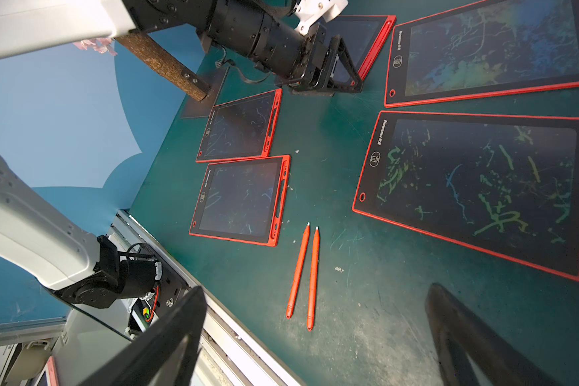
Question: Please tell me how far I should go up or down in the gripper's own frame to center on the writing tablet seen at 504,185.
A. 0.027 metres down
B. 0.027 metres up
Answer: A.

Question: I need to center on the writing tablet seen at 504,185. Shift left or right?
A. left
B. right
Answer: B.

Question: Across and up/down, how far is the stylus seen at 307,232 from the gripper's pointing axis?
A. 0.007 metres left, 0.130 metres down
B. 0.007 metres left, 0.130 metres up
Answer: A.

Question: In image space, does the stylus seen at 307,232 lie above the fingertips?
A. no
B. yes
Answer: B.

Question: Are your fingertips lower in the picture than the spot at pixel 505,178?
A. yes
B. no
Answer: A.

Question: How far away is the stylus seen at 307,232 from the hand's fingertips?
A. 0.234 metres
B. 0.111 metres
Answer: A.

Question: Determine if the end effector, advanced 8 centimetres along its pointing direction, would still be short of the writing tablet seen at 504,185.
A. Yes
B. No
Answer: A.

